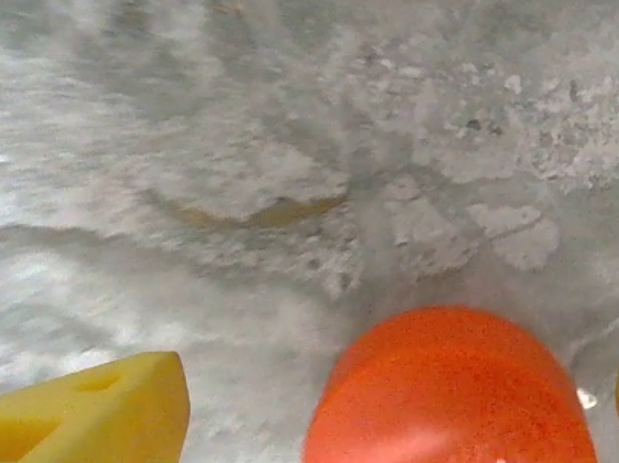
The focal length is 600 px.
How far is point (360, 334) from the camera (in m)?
0.117
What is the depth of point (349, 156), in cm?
11.2
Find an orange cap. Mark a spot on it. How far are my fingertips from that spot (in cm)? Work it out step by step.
Where the fingertips would meet: at (402, 376), depth ~ 9.3 cm
Orange cap: at (452, 418), depth ~ 9.6 cm
Ahead = object depth - fingertip depth = 9.6 - 9.3 = 0.3 cm
Right of the fingertips ~ 0.8 cm
Down from the fingertips ~ 0.8 cm
Distance = sqrt(ahead**2 + right**2 + down**2) = sqrt(0.3**2 + 0.8**2 + 0.8**2) = 1.2 cm
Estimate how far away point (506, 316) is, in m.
0.113
